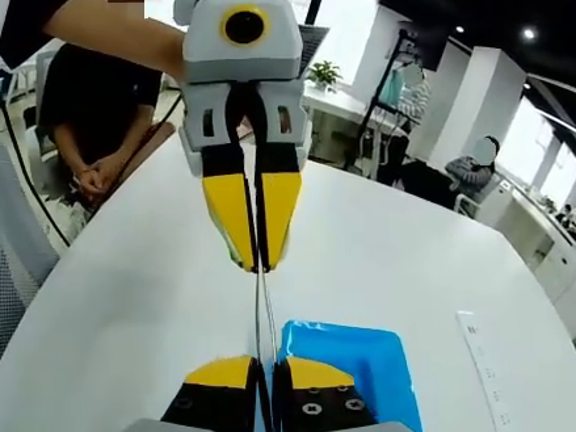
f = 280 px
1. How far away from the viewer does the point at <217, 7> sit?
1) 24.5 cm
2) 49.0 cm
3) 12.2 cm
3)
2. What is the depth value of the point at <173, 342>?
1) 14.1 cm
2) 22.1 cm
2)
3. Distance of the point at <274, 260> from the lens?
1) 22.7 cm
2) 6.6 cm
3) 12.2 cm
3)
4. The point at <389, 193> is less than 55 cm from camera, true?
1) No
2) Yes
1)
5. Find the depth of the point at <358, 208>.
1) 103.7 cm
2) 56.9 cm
2)
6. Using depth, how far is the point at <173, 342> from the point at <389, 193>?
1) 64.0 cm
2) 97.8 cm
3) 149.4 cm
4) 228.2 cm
1)
